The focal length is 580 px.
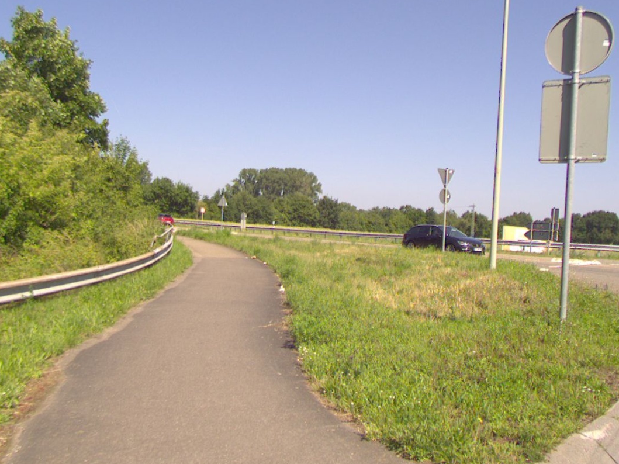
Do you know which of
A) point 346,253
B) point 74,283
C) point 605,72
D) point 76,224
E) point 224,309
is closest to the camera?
point 605,72

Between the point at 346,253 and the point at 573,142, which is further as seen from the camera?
the point at 346,253

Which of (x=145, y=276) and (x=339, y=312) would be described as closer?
(x=339, y=312)

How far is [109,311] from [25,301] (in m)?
1.30

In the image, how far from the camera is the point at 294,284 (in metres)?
11.6

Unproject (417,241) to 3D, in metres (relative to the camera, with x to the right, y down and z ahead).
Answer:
(5.22, 0.45, 28.49)

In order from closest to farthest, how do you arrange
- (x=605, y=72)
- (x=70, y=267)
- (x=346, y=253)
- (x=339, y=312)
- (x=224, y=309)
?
(x=605, y=72) < (x=339, y=312) < (x=224, y=309) < (x=70, y=267) < (x=346, y=253)

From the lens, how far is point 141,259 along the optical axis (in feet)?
42.9

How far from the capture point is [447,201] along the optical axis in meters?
23.3

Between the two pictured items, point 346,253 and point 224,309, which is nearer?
point 224,309

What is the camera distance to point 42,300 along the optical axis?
9.11 meters

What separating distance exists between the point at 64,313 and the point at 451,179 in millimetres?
18406

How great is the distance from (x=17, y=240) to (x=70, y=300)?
3.91 m

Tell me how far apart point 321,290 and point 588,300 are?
15.3 ft

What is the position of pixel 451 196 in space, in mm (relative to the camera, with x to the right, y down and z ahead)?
(5631, -1378, 23526)

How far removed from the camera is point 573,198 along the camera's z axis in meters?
7.15

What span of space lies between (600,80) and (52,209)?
1087 cm

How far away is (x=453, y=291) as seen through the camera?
38.6 ft

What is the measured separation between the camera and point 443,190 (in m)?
23.4

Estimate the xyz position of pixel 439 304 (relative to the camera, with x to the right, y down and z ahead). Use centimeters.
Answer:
(228, 123, 1042)

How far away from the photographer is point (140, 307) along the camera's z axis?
9.37 metres

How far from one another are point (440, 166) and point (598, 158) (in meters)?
16.4

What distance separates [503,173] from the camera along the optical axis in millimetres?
14669
